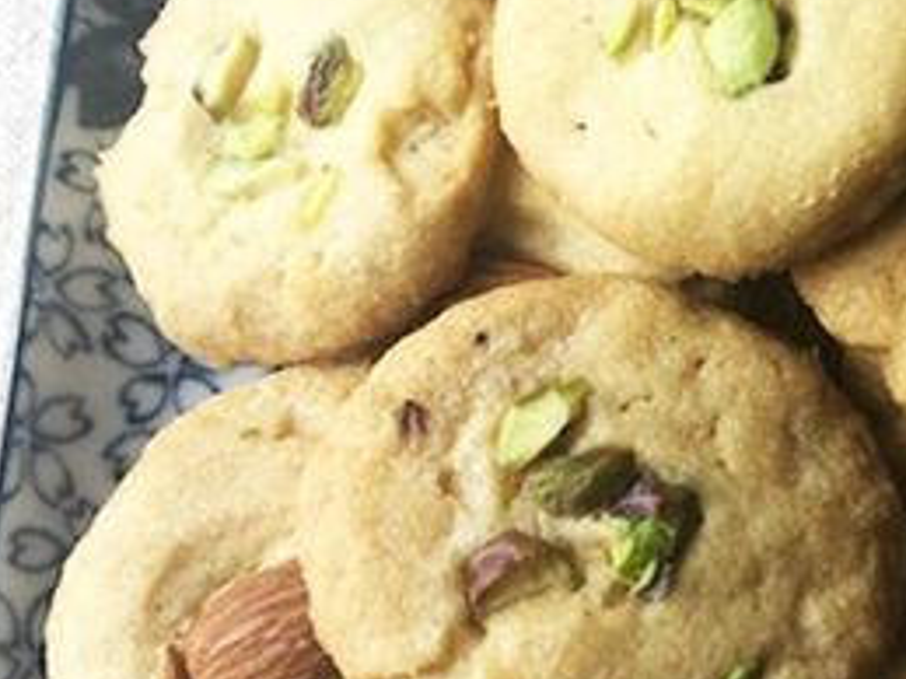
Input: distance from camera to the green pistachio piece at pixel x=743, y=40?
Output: 290 millimetres.
